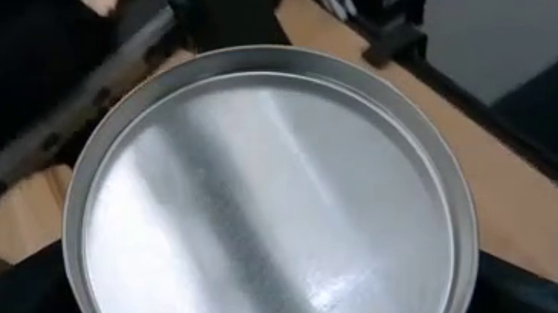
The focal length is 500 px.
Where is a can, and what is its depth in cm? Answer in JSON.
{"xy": [268, 238], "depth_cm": 8.3}
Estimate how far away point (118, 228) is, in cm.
8.4
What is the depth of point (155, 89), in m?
0.094
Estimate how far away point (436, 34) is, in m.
1.570
